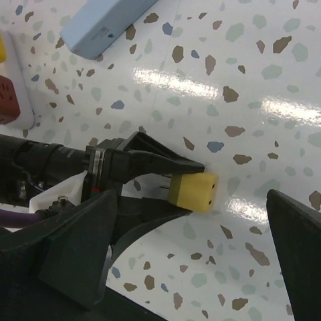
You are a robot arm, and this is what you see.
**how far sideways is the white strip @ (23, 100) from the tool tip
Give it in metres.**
left by 0.236 metres

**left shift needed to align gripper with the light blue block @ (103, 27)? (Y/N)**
Y

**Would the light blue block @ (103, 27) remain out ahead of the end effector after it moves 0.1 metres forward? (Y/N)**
Y

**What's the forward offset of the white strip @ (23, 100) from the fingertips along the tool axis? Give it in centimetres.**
22.0 centimetres

